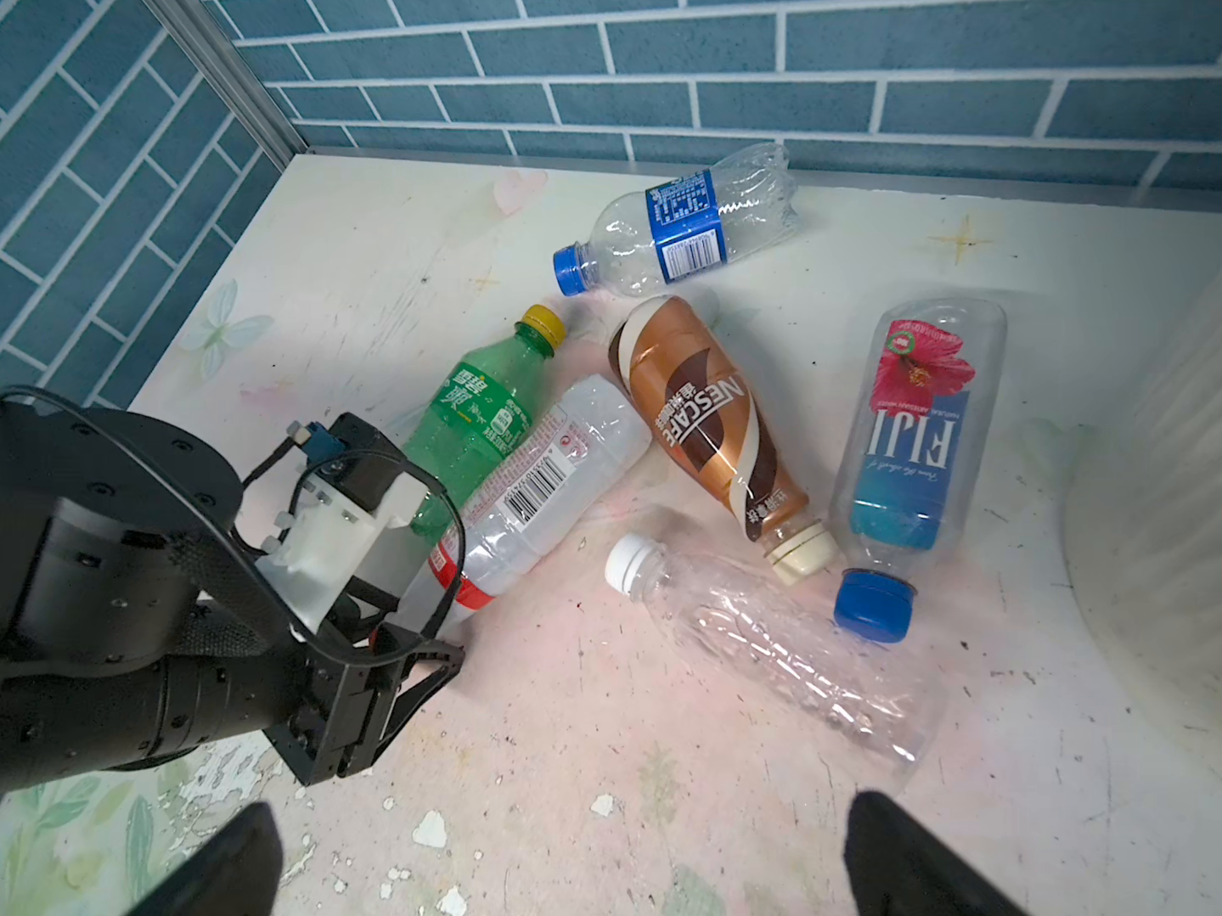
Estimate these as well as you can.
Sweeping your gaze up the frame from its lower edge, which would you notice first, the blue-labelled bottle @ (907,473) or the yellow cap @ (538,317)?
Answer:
The blue-labelled bottle
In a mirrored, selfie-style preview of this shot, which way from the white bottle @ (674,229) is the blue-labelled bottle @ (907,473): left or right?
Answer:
Left
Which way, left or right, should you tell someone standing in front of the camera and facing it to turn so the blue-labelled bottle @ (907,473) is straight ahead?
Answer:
Left
